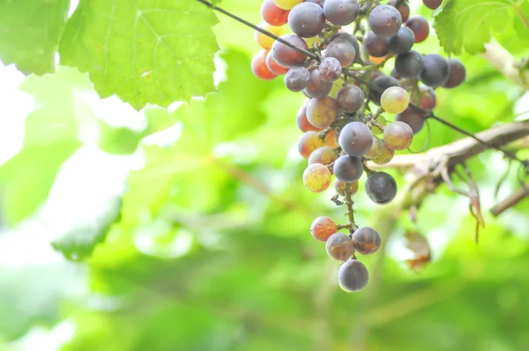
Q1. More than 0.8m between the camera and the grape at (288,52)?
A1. no

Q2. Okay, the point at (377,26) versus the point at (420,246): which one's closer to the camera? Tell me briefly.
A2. The point at (377,26), it seems.

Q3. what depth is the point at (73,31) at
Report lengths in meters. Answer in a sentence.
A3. The depth is 0.489m.

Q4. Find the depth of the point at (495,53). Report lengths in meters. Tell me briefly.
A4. Roughly 0.542m from the viewpoint.

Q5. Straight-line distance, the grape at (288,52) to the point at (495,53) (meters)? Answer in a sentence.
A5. That's roughly 0.178m.

